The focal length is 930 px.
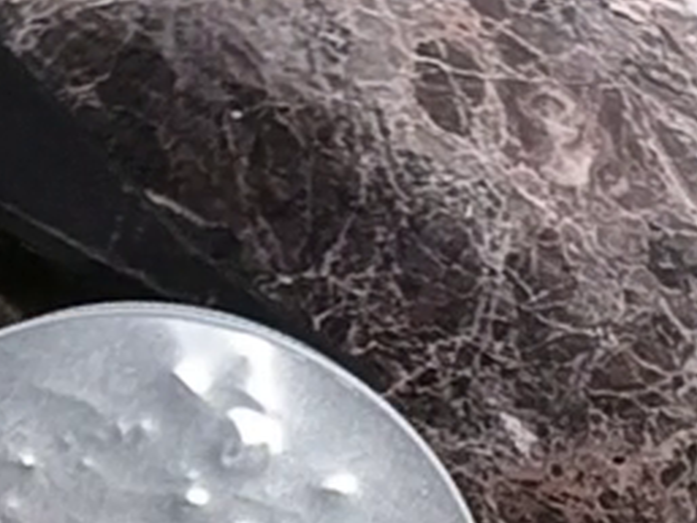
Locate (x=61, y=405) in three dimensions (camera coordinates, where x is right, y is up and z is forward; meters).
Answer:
(-0.030, -0.016, 0.094)

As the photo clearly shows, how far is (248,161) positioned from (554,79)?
0.210 feet

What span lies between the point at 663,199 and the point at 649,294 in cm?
1.9

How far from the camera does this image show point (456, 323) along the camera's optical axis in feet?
0.563

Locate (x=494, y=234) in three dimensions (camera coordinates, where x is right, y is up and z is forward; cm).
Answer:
(2.8, 0.5, 17.6)

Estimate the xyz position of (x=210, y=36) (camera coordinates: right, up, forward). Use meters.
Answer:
(-0.027, 0.044, 0.177)

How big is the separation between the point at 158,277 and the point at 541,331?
84mm

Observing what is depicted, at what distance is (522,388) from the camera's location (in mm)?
171

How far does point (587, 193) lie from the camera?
17.9 cm

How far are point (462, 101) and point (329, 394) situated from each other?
0.096 meters

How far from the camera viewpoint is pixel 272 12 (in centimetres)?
17.9

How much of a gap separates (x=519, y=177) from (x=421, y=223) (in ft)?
0.071

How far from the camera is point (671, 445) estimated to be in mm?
172

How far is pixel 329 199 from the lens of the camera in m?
0.173

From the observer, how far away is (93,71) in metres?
0.173

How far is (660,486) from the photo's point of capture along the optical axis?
0.171m

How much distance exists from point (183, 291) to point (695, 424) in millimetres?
109

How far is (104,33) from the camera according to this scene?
17.4cm
